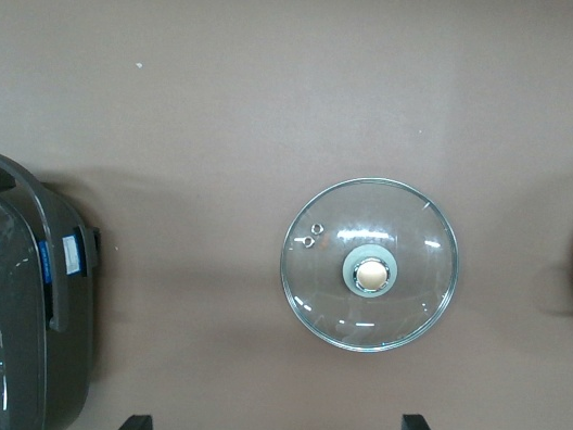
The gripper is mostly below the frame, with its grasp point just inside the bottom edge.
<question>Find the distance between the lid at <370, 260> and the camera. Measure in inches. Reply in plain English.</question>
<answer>Roughly 21.2 in from the viewpoint.</answer>
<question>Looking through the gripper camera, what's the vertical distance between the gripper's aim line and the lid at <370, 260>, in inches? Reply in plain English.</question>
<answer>Roughly 1.4 in up.</answer>
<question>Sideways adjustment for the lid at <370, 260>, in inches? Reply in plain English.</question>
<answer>3.7 in to the right, approximately.</answer>
